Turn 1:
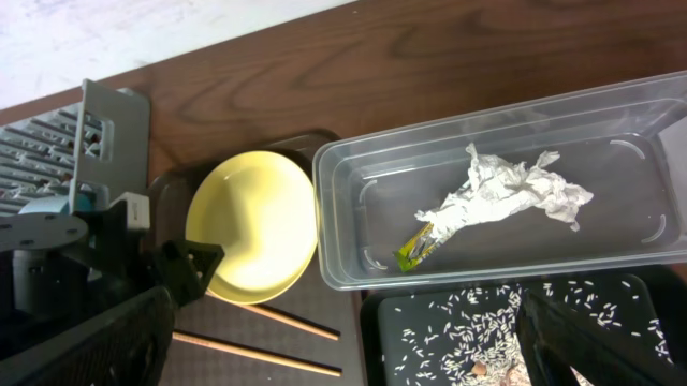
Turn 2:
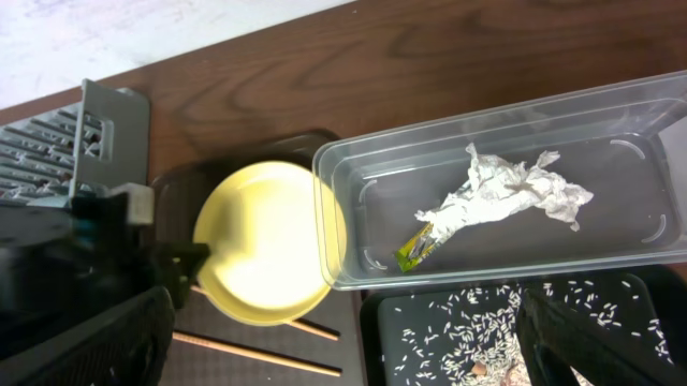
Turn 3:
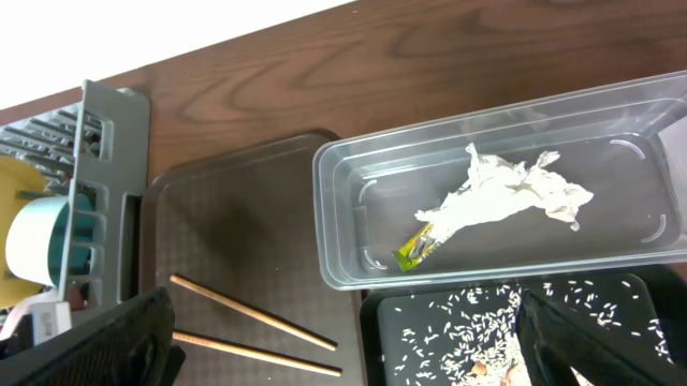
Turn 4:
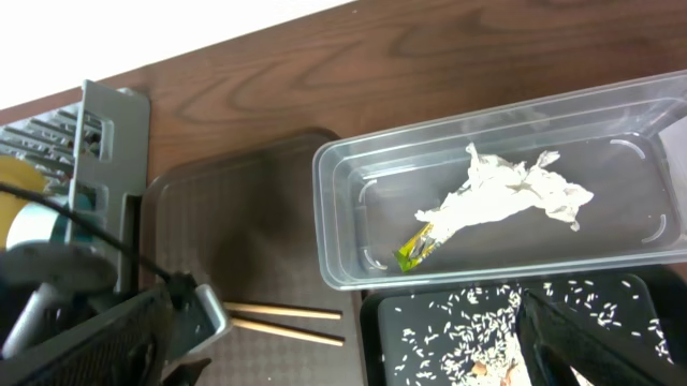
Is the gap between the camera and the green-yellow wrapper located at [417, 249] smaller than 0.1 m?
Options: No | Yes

No

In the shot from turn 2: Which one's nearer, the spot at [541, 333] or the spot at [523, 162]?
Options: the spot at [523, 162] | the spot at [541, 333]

the spot at [541, 333]

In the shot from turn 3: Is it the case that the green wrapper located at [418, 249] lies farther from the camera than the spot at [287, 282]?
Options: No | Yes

No

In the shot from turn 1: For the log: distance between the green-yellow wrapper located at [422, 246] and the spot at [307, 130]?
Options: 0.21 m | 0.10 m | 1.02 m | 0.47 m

0.21 m

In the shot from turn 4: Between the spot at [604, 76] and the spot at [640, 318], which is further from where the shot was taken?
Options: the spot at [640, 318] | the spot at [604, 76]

the spot at [604, 76]

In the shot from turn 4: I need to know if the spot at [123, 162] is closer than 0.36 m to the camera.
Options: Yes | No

No

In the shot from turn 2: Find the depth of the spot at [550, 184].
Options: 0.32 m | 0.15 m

0.32 m

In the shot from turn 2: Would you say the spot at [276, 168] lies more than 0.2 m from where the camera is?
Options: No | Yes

Yes

